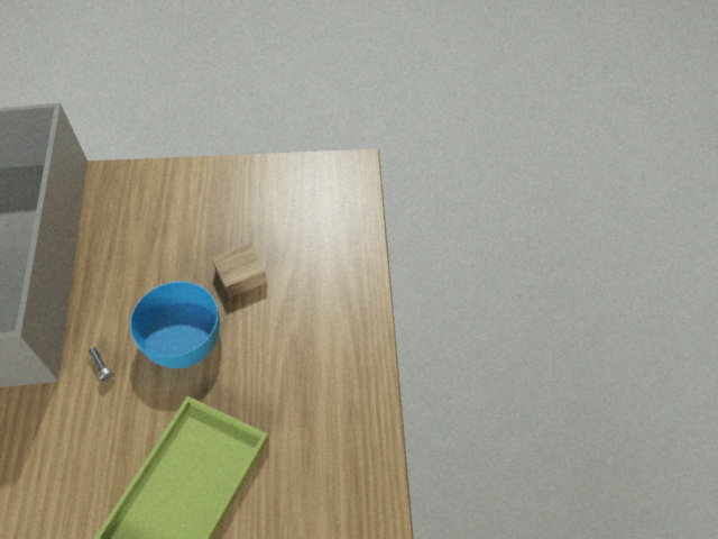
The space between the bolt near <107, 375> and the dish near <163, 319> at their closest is 3.5 cm.
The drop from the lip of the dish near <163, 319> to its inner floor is 3.4 cm.
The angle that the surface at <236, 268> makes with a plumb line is 90°.
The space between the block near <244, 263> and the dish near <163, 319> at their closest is 2.1 cm.
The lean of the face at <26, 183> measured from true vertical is 90°.
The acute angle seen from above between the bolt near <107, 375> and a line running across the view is 56°.
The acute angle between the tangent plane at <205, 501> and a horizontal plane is 0°.
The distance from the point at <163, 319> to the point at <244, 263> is 10.3 cm.
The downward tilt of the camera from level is 56°.
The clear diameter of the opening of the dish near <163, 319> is 8.5 cm.
